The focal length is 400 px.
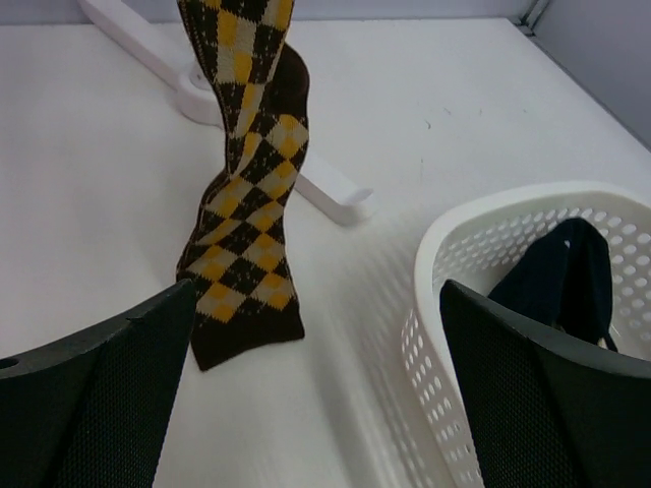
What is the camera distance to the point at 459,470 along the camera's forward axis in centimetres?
21.5

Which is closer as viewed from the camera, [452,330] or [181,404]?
[452,330]

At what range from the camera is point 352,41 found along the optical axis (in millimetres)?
490

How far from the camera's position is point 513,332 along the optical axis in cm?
9.6

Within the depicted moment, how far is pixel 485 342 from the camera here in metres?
0.11

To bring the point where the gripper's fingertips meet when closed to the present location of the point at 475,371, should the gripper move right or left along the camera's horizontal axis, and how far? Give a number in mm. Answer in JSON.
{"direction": "right", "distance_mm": 48}

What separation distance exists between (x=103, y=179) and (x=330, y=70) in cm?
26.7

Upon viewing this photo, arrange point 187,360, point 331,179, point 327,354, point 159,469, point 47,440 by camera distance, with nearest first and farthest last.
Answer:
1. point 47,440
2. point 159,469
3. point 187,360
4. point 327,354
5. point 331,179

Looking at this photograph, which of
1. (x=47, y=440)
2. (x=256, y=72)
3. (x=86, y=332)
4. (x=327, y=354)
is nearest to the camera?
(x=47, y=440)

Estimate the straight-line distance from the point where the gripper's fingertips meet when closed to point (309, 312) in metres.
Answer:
0.13

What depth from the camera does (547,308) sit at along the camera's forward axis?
0.788 feet

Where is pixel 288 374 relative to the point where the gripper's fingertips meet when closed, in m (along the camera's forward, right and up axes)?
(0.100, -0.020, -0.062)

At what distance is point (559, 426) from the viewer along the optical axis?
0.251 ft

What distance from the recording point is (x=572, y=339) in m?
0.09

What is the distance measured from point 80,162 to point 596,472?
34.8cm

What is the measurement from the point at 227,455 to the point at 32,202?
21.8 cm

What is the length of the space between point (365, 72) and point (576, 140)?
0.27 m

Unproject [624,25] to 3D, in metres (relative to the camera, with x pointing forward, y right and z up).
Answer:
(0.581, 0.437, 0.324)

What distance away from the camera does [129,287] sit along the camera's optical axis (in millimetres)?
258

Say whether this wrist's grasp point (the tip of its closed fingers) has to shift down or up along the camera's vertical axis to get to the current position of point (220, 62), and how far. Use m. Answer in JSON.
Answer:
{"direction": "up", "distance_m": 0.088}

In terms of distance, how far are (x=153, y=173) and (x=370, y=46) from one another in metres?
0.32

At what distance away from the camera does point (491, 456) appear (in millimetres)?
108

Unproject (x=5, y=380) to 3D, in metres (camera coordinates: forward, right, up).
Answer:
(0.061, -0.050, -0.021)

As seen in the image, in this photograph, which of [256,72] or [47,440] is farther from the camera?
[256,72]

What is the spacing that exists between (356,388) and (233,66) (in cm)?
19.7

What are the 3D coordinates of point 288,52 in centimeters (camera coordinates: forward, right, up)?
(20.8, -2.0, 10.1)

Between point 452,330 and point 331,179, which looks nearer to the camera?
point 452,330
